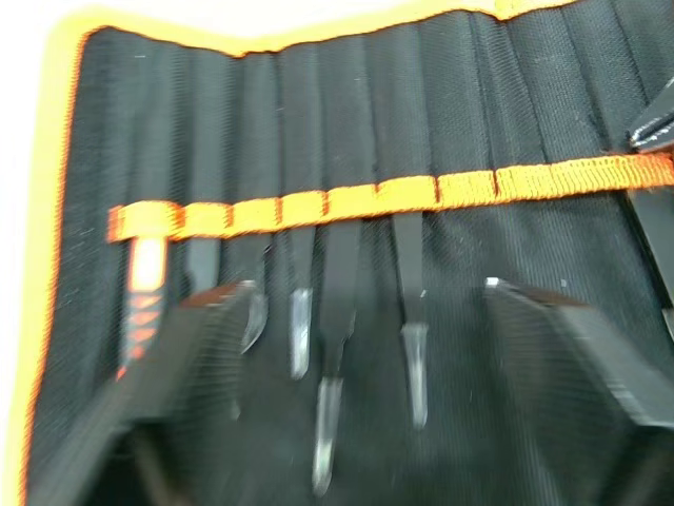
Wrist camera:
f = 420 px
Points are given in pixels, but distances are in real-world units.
1. Give me the direct distance from point x=623, y=26 to point x=333, y=397.
145 millimetres
2. Give me the direct distance from point x=38, y=450 to point x=391, y=94.
144 millimetres
3. Give me the direct distance from point x=343, y=310 to point x=498, y=276.
44 millimetres
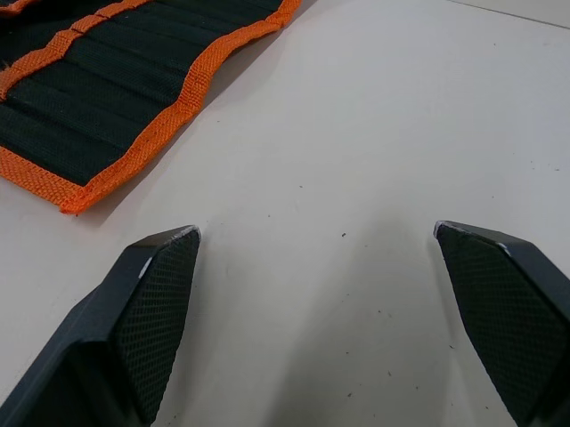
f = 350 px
4. Give me the direct distance from point x=131, y=205 to point x=54, y=43.
96 millimetres
5. Give me the direct distance from point x=312, y=261 to point x=317, y=230.
11 millimetres
6. Give me the direct distance from point x=256, y=174 to point x=407, y=211.
54 millimetres
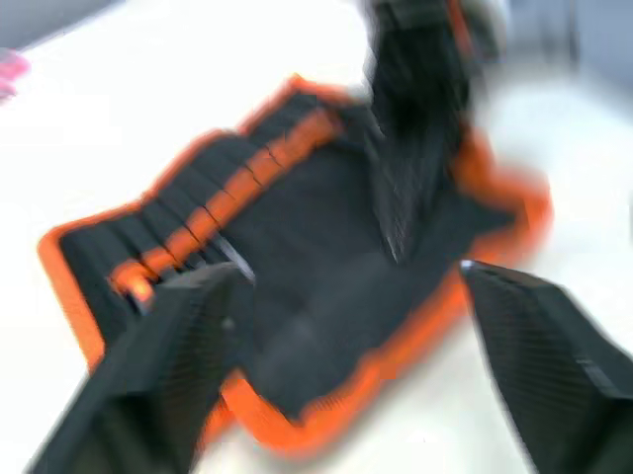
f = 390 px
7. Give me the direct distance from point x=606, y=377 to point x=445, y=163.
141 millimetres
8. Give me the direct distance from point x=284, y=373 to point x=305, y=234.
72 millimetres
9. Give me the direct distance from point x=183, y=203 to point x=287, y=436.
153 millimetres
